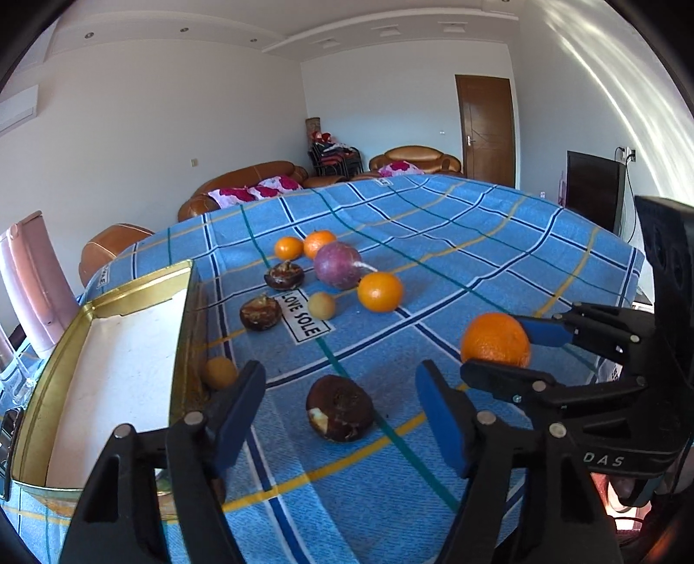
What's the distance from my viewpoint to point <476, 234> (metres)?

Approx. 0.371 metres

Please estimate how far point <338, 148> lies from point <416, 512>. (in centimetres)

Approx. 422.3 centimetres

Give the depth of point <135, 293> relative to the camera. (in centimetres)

Approx. 28.5 centimetres

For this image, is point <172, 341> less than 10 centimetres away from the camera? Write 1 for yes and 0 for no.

0

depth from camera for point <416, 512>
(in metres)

Approx. 0.094 metres

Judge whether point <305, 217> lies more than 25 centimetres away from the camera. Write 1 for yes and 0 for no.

1

